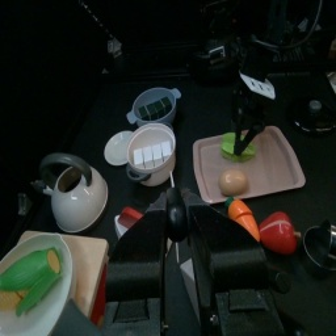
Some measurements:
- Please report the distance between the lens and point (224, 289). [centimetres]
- roughly 7.2 cm
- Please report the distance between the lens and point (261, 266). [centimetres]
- roughly 7.3 cm
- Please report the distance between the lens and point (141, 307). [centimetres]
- roughly 7.0 cm
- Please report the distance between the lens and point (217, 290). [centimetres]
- roughly 7.2 cm
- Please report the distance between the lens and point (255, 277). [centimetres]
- roughly 7.2 cm
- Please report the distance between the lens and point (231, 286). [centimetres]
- roughly 7.2 cm
